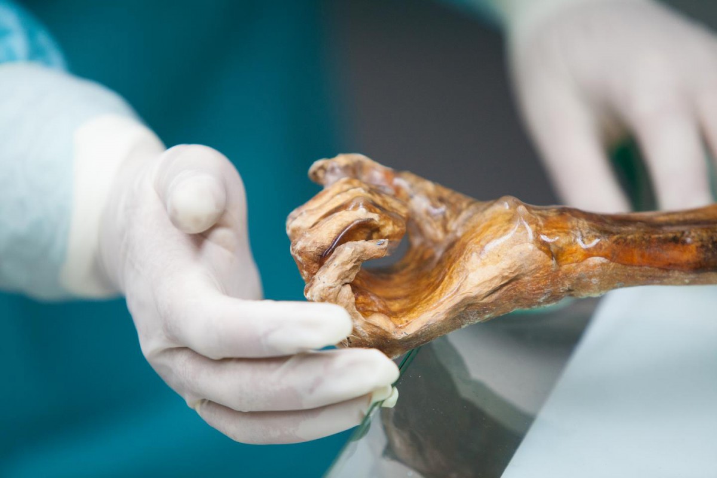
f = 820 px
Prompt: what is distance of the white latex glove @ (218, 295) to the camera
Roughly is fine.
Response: Along the camera's viewing axis, the white latex glove @ (218, 295) is 29 centimetres out.

